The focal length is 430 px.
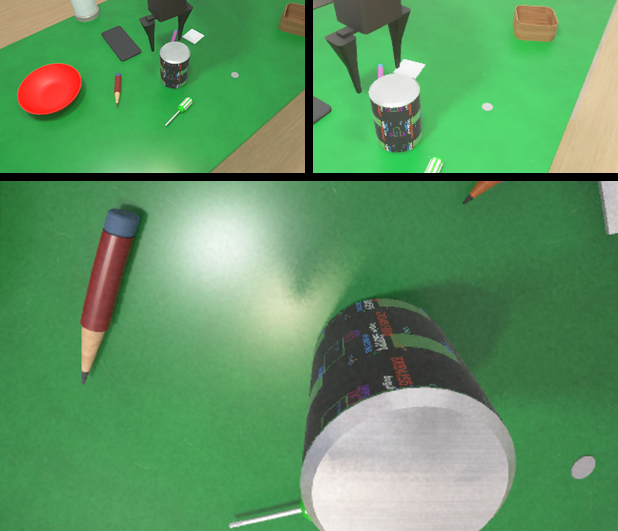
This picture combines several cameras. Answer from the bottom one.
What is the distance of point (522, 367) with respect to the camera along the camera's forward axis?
229mm

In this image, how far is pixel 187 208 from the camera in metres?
0.206

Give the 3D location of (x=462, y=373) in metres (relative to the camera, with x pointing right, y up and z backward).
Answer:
(0.053, -0.005, -0.141)

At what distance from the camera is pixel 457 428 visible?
0.121 meters

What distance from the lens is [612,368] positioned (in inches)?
8.86

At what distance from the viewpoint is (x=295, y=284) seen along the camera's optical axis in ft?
0.719

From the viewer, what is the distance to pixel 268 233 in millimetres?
210

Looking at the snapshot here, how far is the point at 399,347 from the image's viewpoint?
0.151 m

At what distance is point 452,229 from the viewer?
203 mm

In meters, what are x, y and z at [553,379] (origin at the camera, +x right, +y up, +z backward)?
(0.147, -0.011, -0.231)

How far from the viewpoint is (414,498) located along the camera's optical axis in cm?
13.2

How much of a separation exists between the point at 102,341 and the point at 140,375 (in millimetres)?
31

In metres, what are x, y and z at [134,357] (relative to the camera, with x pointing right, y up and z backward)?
(-0.102, 0.000, -0.239)
